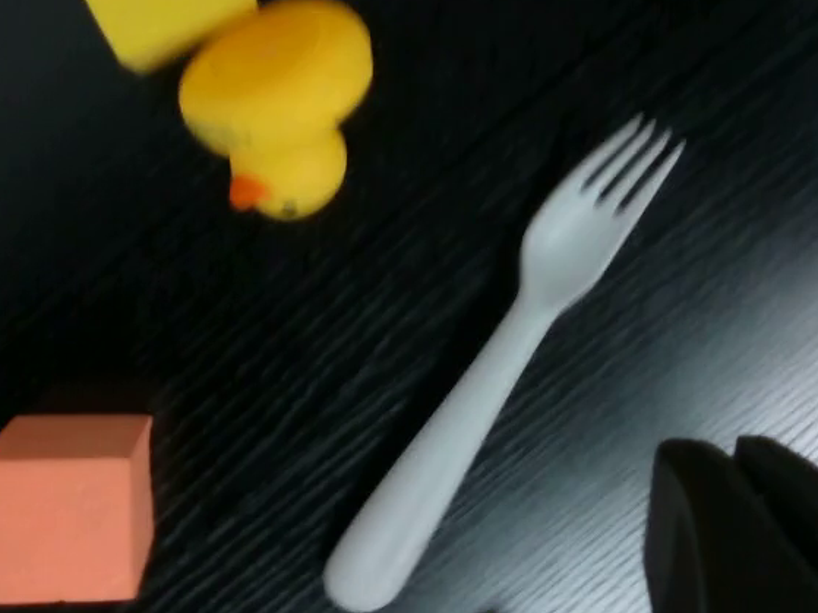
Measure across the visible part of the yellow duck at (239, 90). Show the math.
Physical span ~ 3.9 cm
Opposite edges: (183, 75), (342, 119)
Span in the image = sqrt((342 - 183)**2 + (119 - 75)**2) = 165 px
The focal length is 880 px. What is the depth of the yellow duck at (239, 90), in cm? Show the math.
Distance from the camera = focal length * physical span / span in the image = 880 * 3.9 / 165 = 20.8 cm
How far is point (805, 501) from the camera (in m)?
0.094
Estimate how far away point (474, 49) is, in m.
0.248
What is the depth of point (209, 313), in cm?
24.8
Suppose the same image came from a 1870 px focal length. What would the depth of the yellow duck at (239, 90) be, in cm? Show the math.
Distance from the camera = focal length * physical span / span in the image = 1870 * 3.9 / 165 = 44.2 cm
